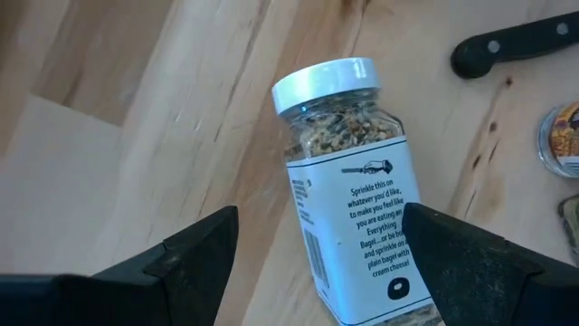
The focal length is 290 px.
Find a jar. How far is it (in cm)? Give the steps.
Location: (557, 139)
Edges: (558, 107), (558, 174)
Size in pixels = 174 - 107 = 67 px
Real size ~ 3.5 cm
Distance from the camera = focal length * real size / size in pixels = 290 * 3.5 / 67 = 15.1 cm
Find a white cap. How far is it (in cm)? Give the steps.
Location: (342, 75)
Edges: (319, 64), (327, 94)
Size in pixels = sqrt((327 - 319)**2 + (94 - 64)**2) = 31 px
Real size ~ 1.1 cm
Distance from the camera = focal length * real size / size in pixels = 290 * 1.1 / 31 = 10.3 cm
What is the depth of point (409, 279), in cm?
10.7
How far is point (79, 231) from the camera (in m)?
0.131
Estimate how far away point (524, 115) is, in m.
0.149
